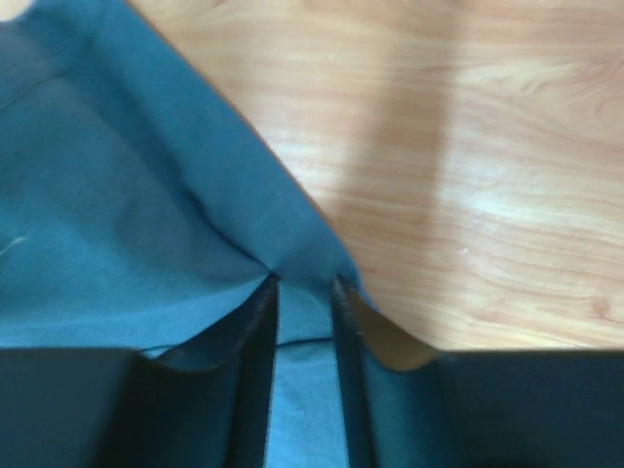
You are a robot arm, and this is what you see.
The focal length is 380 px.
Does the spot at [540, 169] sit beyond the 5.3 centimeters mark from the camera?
Yep.
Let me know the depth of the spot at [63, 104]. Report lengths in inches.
5.5 inches.
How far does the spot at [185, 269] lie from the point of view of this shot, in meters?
0.151 meters.
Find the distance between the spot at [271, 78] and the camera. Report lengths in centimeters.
12.7 centimeters.
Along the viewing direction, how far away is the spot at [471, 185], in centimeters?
12.6 centimeters.
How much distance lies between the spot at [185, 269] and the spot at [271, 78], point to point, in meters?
0.080 meters.
